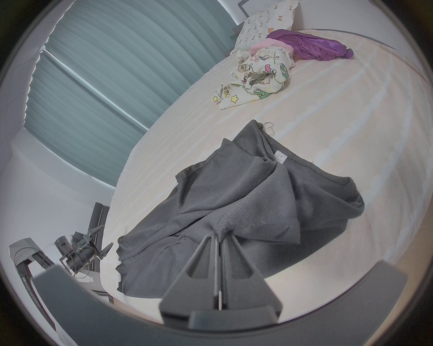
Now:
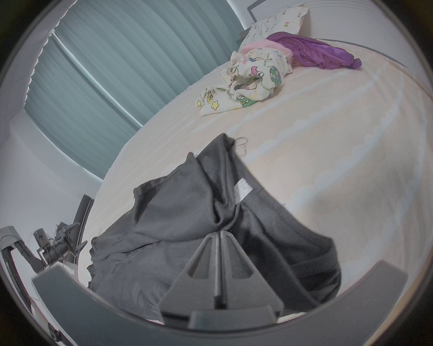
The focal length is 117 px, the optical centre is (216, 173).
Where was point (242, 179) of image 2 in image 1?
[277, 151]
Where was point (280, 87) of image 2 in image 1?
[289, 80]
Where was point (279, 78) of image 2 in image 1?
[287, 72]
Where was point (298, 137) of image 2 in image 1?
[311, 118]
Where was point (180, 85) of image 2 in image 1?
[181, 85]
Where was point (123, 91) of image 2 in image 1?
[124, 97]
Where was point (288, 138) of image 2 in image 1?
[304, 120]
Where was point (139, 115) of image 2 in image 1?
[143, 118]
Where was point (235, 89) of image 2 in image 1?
[250, 84]
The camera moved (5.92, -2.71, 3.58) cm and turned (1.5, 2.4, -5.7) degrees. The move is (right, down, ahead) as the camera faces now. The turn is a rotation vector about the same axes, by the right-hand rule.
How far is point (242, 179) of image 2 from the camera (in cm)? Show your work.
Same point in image 1: (277, 151)
Lens distortion: too large to triangulate
Estimated depth ≈ 13.2 cm
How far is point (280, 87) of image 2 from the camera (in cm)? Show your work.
Same point in image 1: (289, 80)
Lens distortion: too large to triangulate
Estimated depth ≈ 20.0 cm
